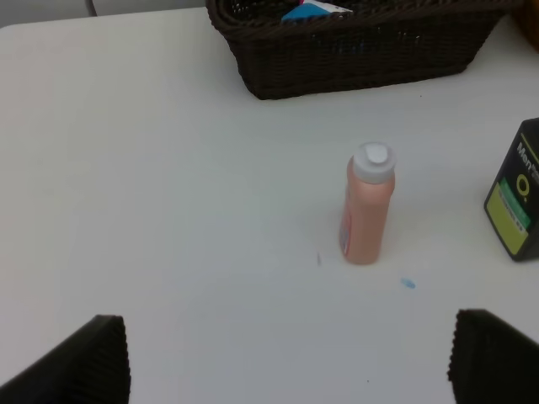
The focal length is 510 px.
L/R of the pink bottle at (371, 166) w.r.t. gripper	right
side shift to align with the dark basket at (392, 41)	0.11 metres right
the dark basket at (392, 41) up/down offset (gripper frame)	0.03 metres up
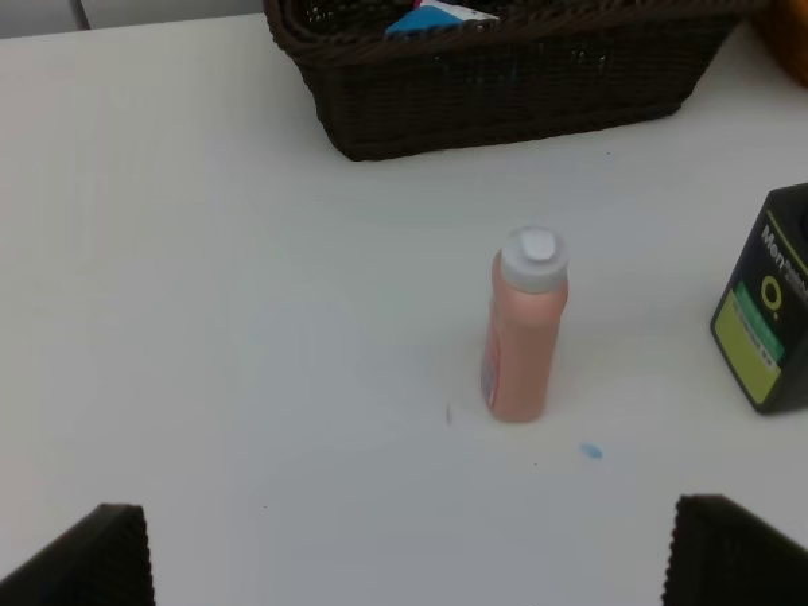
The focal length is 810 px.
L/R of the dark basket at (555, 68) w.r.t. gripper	right
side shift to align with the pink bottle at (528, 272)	0.06 metres right
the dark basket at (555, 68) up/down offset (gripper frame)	0.03 metres up
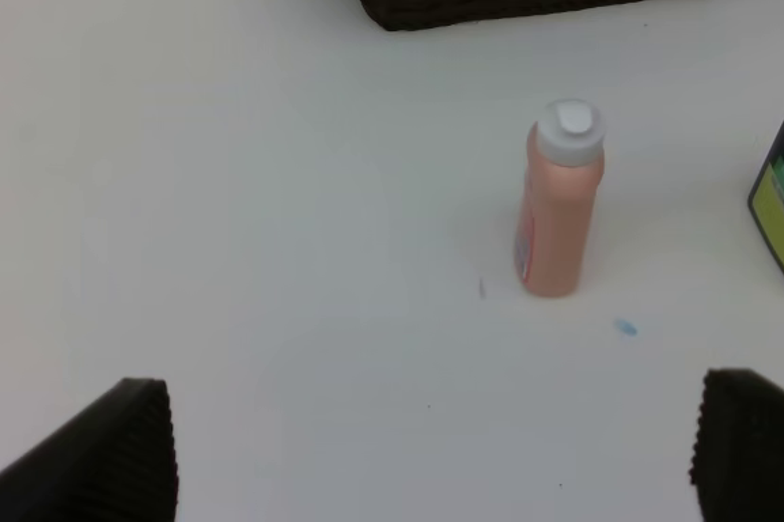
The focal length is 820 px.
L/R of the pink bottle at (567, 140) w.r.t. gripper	right
